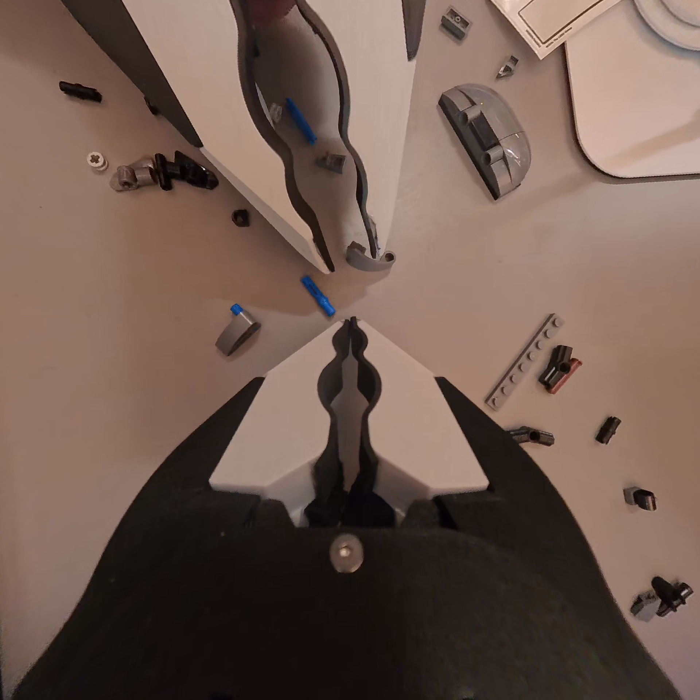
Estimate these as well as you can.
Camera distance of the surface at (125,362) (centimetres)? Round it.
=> 15 cm
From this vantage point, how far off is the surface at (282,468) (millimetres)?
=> 67 mm
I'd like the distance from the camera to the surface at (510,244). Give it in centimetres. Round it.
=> 17 cm
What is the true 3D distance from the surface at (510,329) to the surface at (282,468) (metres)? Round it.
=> 0.15 m
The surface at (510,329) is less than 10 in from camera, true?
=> yes
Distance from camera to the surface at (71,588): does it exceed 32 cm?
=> no
